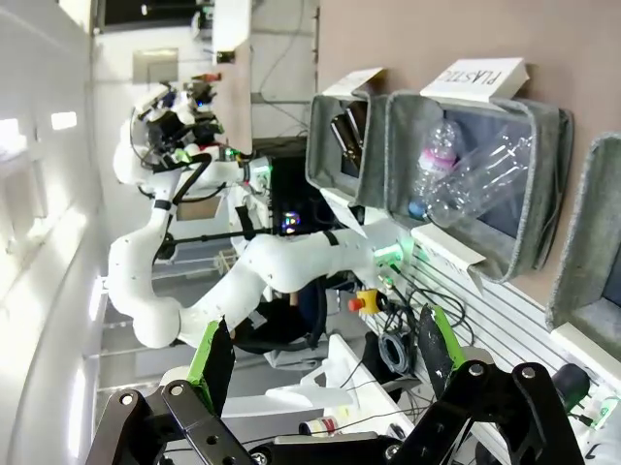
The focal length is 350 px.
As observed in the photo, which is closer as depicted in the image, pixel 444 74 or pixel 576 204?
pixel 576 204

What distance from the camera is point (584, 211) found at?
27.9 cm

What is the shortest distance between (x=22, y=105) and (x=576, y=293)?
3377mm

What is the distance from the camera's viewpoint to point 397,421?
871 millimetres

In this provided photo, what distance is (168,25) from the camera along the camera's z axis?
4338 millimetres

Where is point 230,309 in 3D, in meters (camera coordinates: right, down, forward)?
(-0.186, 0.163, 0.803)

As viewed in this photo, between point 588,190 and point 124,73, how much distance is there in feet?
18.125

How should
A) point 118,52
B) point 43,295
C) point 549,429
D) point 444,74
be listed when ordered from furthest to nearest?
point 118,52, point 43,295, point 444,74, point 549,429

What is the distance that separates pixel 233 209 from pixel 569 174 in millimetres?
1981

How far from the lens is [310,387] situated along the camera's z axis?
1123mm

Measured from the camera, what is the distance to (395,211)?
612mm

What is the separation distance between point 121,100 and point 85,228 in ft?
6.631

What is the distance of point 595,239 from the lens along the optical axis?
30.3 cm

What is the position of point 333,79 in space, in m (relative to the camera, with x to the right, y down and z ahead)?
(0.060, -0.422, 0.876)

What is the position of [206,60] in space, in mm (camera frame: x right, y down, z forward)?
(-1571, -2700, 4740)

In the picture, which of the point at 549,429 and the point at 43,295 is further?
the point at 43,295

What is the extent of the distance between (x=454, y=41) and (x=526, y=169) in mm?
248

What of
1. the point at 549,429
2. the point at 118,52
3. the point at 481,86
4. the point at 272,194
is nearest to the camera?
the point at 549,429

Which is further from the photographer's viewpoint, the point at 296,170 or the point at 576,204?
the point at 296,170

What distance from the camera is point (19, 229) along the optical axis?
2040mm

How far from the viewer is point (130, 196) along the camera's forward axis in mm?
4782

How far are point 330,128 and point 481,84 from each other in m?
0.524

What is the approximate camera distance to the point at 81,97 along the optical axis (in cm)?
376.2
